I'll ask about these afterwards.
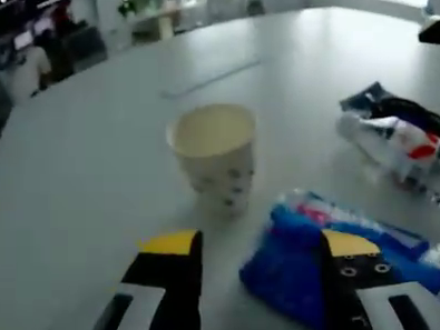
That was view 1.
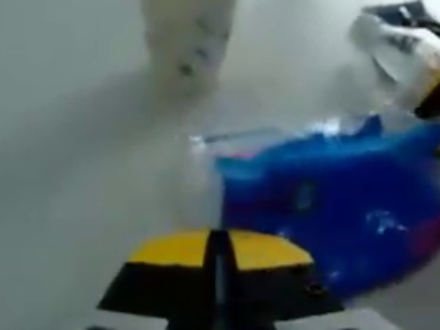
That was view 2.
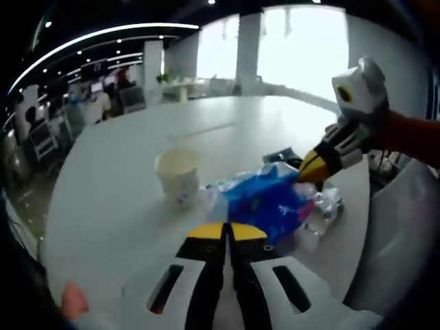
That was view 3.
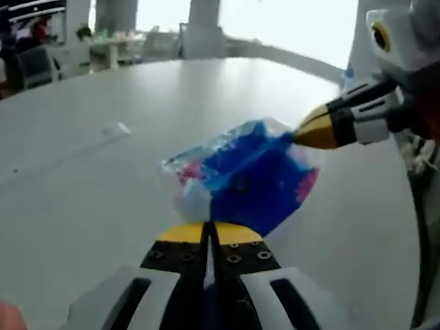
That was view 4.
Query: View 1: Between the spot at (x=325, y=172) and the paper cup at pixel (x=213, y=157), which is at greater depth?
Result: The spot at (x=325, y=172).
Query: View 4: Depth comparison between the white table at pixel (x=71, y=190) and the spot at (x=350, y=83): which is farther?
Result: The spot at (x=350, y=83).
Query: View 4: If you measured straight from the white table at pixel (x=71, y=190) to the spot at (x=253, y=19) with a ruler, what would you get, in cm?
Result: 247.8 cm.
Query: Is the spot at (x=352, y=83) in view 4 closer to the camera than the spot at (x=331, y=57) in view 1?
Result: No.
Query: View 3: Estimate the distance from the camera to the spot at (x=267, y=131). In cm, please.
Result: 56.4 cm.
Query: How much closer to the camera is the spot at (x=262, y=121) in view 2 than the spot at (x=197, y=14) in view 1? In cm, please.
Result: 240.6 cm.
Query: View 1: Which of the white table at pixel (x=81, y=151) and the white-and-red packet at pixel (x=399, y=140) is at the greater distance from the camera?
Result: The white table.
